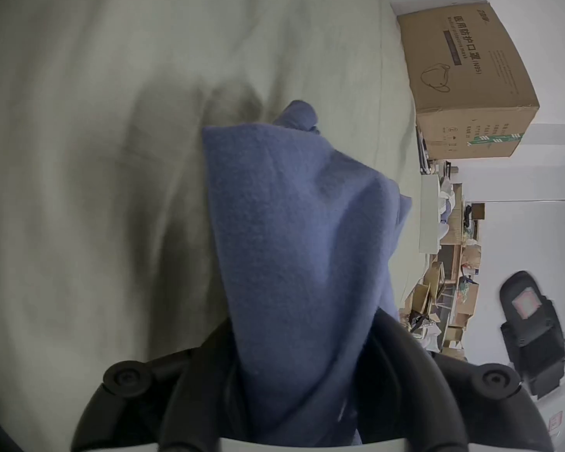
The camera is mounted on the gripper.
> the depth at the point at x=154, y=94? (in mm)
Approximately 71 millimetres
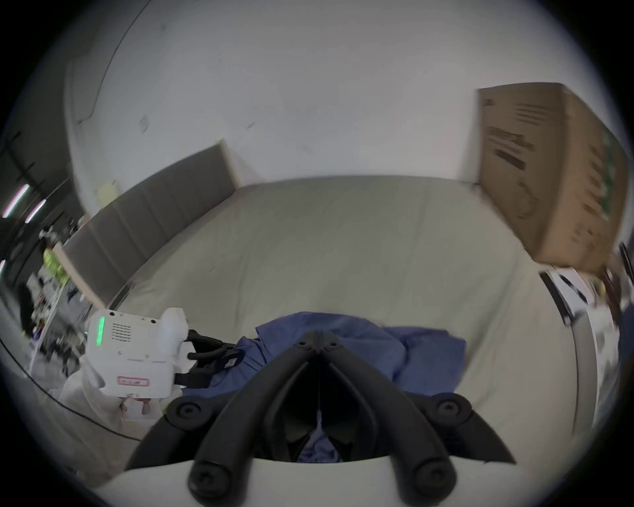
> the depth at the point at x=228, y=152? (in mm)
Approximately 1064 millimetres
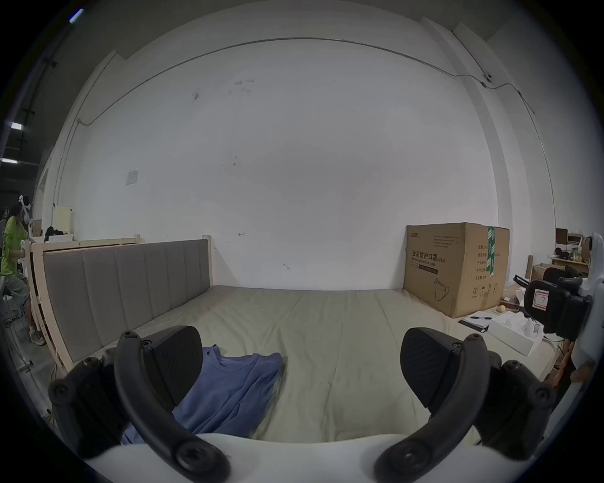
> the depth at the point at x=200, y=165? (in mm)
Approximately 1252 millimetres
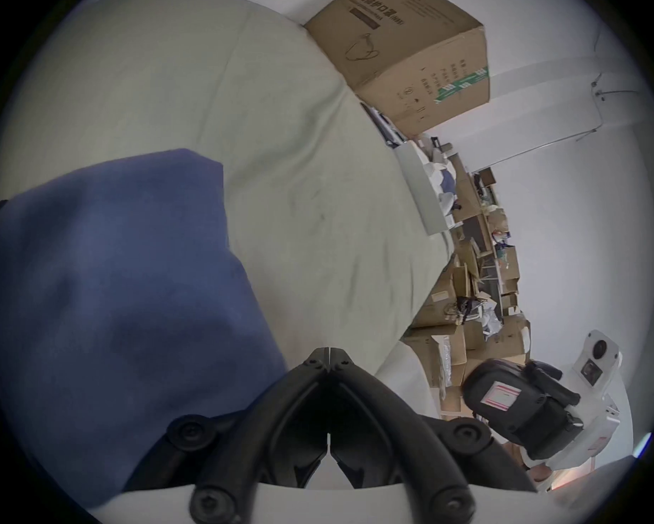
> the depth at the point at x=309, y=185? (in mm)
Approximately 209 millimetres
